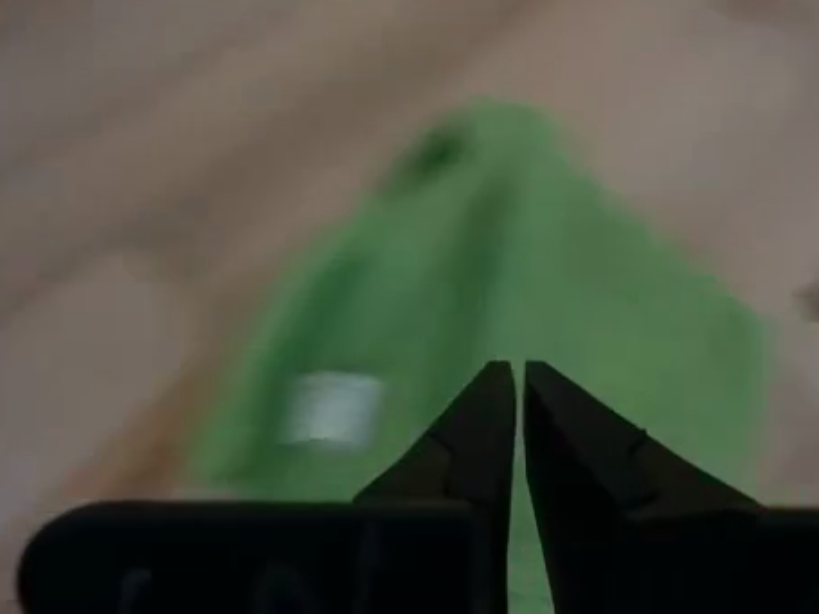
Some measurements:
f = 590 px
What left/right and up/down correction puts the small white tag dead ahead of the jaws? Answer: Left: 5.6 cm, down: 4.4 cm
Determine if the end effector, advanced 20 cm along its pointing direction, would still be short of the small white tag. Return a boolean. Answer: False
